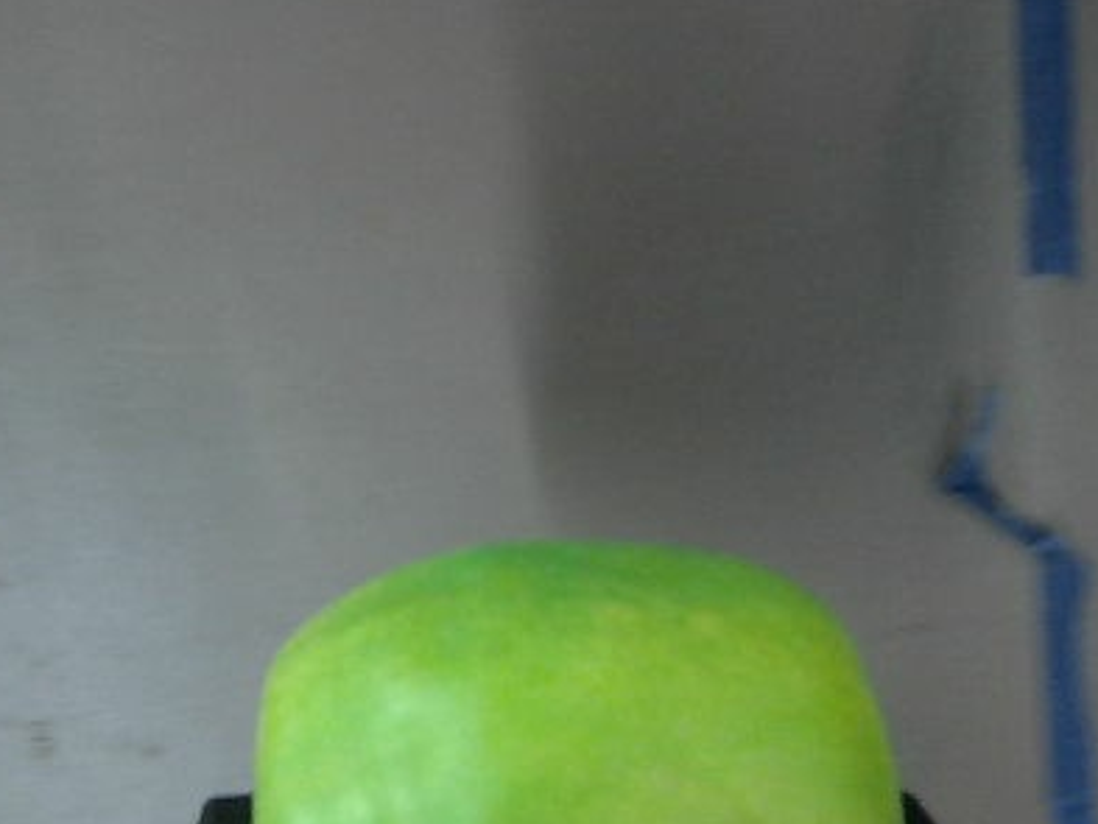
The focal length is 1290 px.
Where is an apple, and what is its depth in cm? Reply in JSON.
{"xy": [576, 803], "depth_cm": 12.5}
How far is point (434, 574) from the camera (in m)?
0.15
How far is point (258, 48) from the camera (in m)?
0.23
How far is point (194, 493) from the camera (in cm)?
25.0
